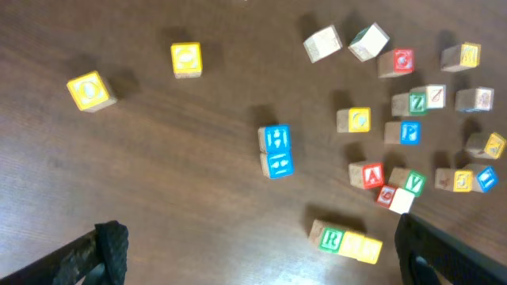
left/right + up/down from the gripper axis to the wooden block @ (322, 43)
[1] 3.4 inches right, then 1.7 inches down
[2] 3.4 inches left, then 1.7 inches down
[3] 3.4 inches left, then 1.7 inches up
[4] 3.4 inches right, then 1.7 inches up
[4] 3.4 inches right, then 1.7 inches up
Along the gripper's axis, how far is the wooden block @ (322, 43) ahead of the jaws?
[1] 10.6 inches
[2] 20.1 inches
[1] 10.6 inches
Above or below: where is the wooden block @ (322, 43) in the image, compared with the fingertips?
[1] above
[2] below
[1] above
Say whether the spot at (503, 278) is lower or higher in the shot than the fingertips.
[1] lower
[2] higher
[1] lower
